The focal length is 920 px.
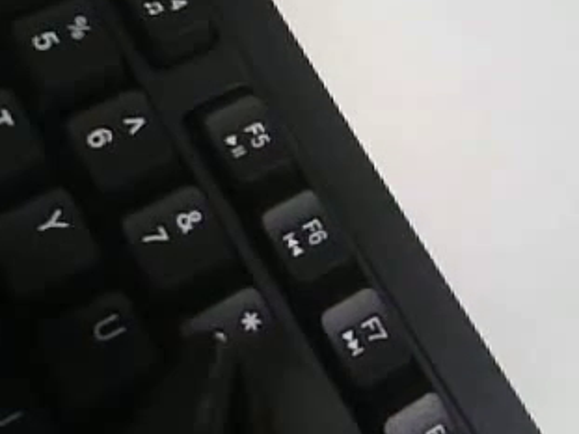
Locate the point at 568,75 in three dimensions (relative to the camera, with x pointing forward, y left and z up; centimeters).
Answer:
(21.1, -6.2, 3.2)

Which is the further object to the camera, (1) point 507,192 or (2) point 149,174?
(1) point 507,192

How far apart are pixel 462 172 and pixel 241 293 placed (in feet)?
0.228

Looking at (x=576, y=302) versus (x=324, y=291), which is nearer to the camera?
(x=324, y=291)

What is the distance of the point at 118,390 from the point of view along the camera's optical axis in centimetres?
13.7

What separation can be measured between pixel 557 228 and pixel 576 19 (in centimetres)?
5.1

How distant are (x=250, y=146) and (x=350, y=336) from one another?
0.035 meters

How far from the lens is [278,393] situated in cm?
9.8

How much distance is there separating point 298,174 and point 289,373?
0.057m

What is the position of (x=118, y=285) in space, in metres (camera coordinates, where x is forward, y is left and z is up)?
(0.142, 0.027, -0.011)

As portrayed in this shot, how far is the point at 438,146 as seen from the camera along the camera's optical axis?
194 mm

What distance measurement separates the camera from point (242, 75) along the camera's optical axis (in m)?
0.159

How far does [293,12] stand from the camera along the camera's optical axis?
0.190 metres

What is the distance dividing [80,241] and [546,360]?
100mm

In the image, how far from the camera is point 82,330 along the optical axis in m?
0.138

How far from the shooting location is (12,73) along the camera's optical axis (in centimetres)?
14.7

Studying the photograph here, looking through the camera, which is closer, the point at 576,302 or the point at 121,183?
the point at 121,183

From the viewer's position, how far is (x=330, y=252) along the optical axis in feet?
0.497

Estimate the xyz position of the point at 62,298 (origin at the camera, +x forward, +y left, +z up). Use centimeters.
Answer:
(13.9, 3.5, -1.3)

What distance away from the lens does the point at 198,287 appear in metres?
0.144

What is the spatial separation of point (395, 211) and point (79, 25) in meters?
0.062
